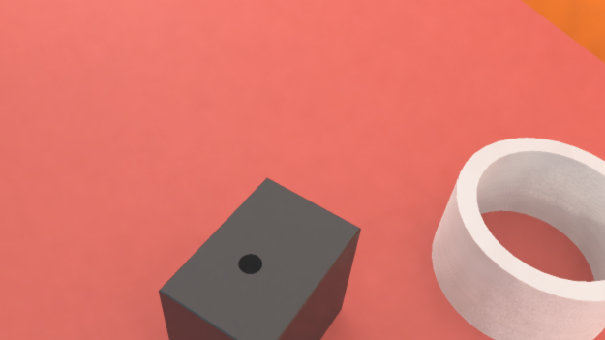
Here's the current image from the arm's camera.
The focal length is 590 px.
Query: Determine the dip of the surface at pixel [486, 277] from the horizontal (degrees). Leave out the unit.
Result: 90
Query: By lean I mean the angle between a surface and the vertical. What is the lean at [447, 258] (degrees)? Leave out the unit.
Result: 0
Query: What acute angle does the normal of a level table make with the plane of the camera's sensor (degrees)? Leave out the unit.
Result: 47
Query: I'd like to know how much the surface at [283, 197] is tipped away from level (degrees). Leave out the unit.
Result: 0
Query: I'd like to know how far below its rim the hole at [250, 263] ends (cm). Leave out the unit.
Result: 0.9
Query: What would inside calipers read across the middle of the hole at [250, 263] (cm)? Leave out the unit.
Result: 0.9
